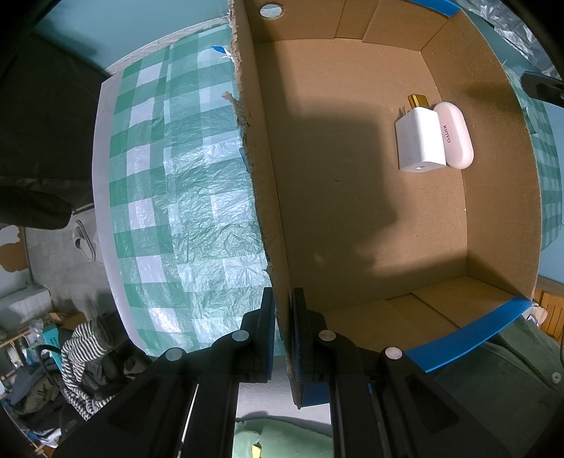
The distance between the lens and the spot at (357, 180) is 18.6 cm.
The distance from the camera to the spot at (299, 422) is 50.3 cm.
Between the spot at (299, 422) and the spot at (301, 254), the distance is 66.0 cm.
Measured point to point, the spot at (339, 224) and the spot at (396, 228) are 6.1 cm apart.
